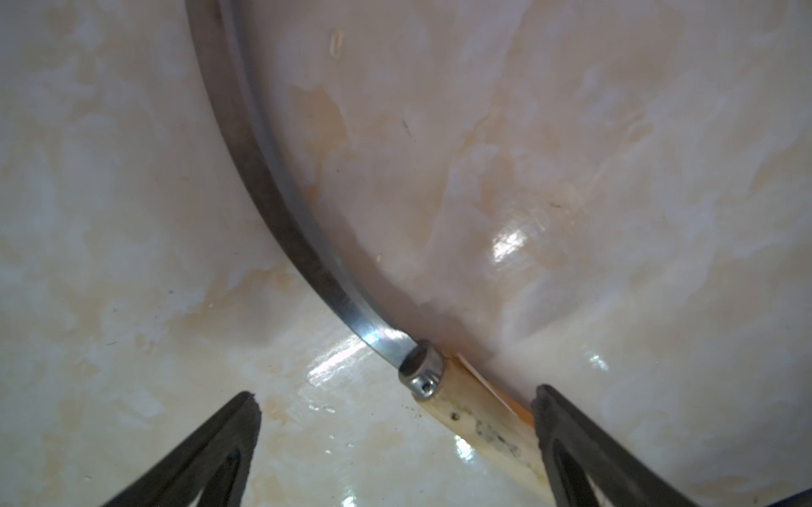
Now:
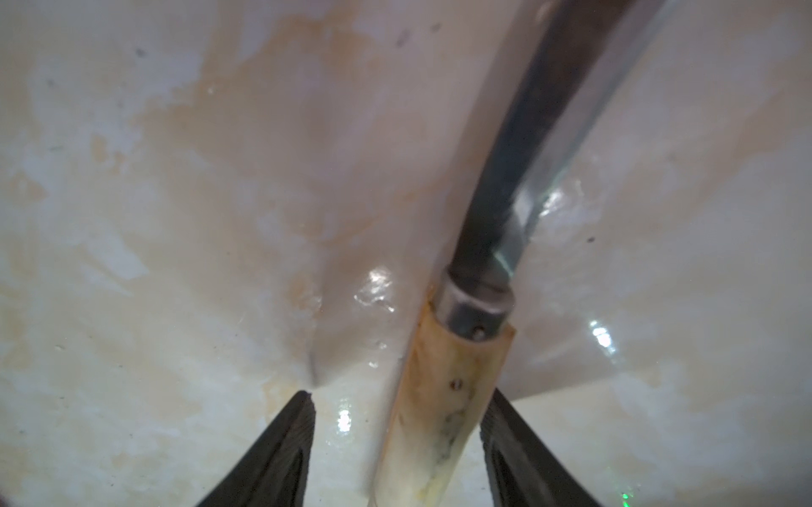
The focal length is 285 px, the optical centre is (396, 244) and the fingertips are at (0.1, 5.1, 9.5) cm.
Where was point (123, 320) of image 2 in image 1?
[142, 448]
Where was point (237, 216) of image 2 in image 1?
[227, 367]
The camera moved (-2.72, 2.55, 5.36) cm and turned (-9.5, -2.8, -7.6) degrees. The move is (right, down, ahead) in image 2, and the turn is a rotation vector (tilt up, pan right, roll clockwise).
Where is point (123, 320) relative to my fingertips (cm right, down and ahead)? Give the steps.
Match in image 1: (142, 448)
Lens distortion: small
With the camera's turn undone = (142, 448) rotated by (9.5, 2.8, 7.6) degrees = (167, 349)
Disparity in x = 167 - 123 = 44 px
Pixels from centre = 167 - 396 = -229 px
Depth = (focal length * move right - pixels from centre * move ahead) / disparity = (285 * (-2.72) - (-229) * 5.36) / 44 = (-775.2 - (-1227.44)) / 44 = 452.24 / 44 = 10.3 cm
Right of the camera ≈ -9.9 cm
Down from the camera ≈ 2.6 cm
From the fingertips = (right, down, depth) - fingertips = (-9.9, 2.6, 10.3) - (0.1, 5.1, 9.5) = (-10.0, -2.5, 0.8) cm
Would closing now pinch that exact spot? no
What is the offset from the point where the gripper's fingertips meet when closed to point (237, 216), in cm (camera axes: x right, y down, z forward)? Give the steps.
Match in image 1: (227, 367)
Lens distortion: small, but non-square pixels can throw off triangulation
Depth ≈ 7.6 cm
Right of the camera = (x - centre x) * depth / focal length = (237 - 396) * 7.6 / 285 = -4.2 cm
Down from the camera = (y - centre y) * depth / focal length = (216 - 244) * 7.6 / 285 = -0.7 cm
From the fingertips = (right, down, depth) - fingertips = (-4.2, -0.7, 7.6) - (0.1, 5.1, 9.5) = (-4.3, -5.8, -1.9) cm
Would closing now pinch that exact spot? no
